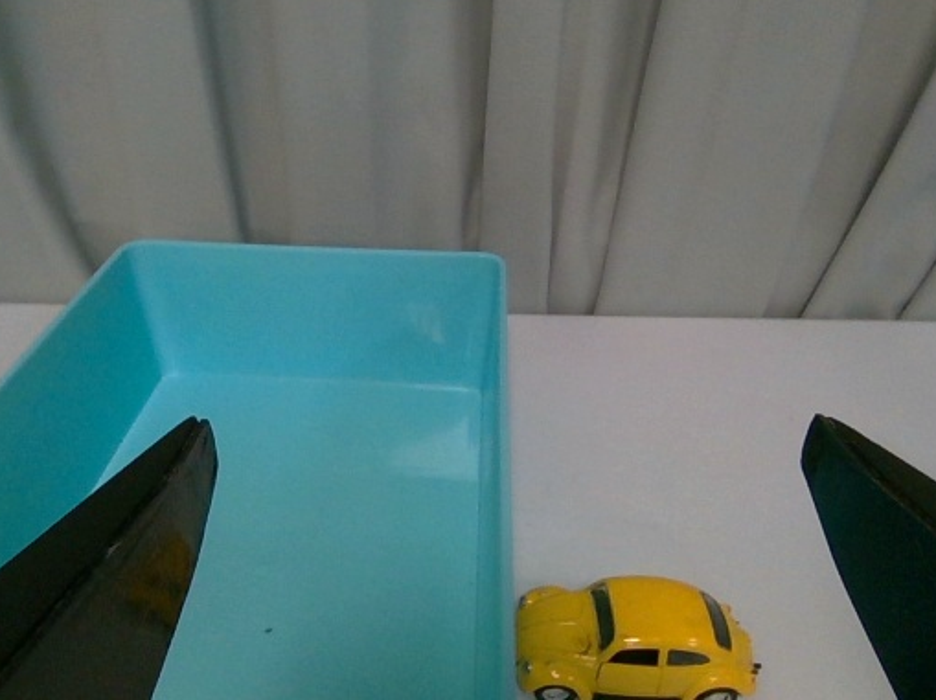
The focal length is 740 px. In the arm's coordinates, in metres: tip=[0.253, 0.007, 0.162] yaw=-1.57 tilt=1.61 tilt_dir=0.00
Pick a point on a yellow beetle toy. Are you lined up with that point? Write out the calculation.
Yellow beetle toy: at (635, 640)
Where the gripper would land, going straight down: below the image
Error right in the image: about 0.076 m
Error up in the image: about 0.107 m
Image right, in the arm's axes = (cos(yaw), sin(yaw)) = (cos(-1.57), sin(-1.57)) = (0.001, -1.000)
Image up, in the arm's axes = (-sin(yaw), cos(yaw)) = (1.000, 0.001)
Move = error right * image right + error up * image up = 0.076 * (0.001, -1.000) + 0.107 * (1.000, 0.001) = (0.107, -0.076) m
Target = tip + move = (0.253, 0.007) + (0.107, -0.076) = (0.360, -0.069) m
Distance to move = sqrt(0.107^2 + (-0.076)^2) = 0.131 m
Lined up (within 0.02 m)? 0.131 >= 0.02, so no
